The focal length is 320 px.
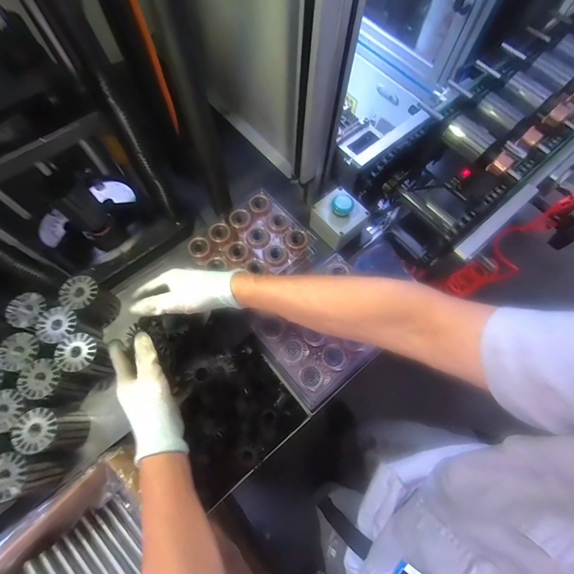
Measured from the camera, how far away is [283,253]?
541mm

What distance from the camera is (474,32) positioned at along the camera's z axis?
0.709 metres

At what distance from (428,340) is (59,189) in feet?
1.634

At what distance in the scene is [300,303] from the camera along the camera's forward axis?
0.351 m

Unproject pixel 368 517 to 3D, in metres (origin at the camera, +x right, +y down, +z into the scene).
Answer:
(0.118, 0.331, 0.459)

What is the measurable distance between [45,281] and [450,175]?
0.902 meters

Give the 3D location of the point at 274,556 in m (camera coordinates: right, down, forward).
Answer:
(-0.031, 0.683, 0.807)

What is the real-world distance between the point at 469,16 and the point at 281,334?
798 mm

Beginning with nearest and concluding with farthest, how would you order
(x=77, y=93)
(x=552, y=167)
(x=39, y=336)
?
(x=77, y=93) < (x=39, y=336) < (x=552, y=167)

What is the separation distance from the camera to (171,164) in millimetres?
616

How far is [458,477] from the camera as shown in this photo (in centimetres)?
32.0

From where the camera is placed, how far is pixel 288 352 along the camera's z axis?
0.501 metres

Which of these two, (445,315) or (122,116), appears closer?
(445,315)

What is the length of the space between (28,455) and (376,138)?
788 mm

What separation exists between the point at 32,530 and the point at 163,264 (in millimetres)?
421

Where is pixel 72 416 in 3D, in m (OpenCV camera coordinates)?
(-0.314, 0.190, 0.466)

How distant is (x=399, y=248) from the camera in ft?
4.515

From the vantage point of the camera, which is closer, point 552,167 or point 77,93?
point 77,93

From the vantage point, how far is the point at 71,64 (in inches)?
13.49

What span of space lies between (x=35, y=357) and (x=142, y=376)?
0.178 meters

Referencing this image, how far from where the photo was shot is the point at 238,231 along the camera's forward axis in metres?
0.560

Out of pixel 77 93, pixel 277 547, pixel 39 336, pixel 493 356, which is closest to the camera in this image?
pixel 493 356

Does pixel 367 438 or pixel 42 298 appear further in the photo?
pixel 367 438
